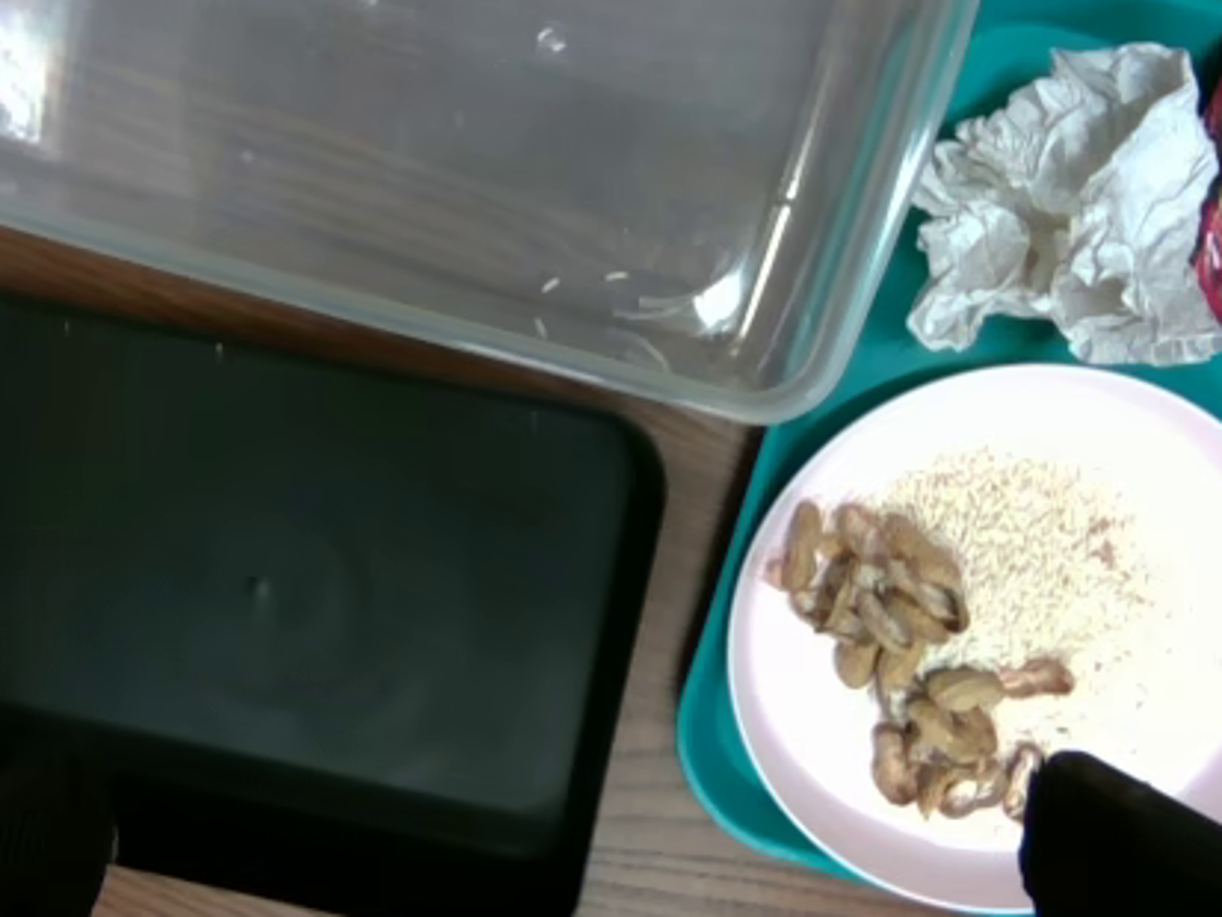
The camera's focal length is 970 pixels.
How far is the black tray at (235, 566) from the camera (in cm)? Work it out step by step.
Actual size ≈ 18.6 cm
Opposite edges: (154, 871), (259, 349)
Size in the image = √((259 − 154)² + (871 − 349)²) = 532 px
Depth = focal length × actual size / size in the image = 970 × 18.6 / 532 = 33.9 cm
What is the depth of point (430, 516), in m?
0.338
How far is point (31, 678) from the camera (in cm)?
35.8
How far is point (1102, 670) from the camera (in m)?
0.319
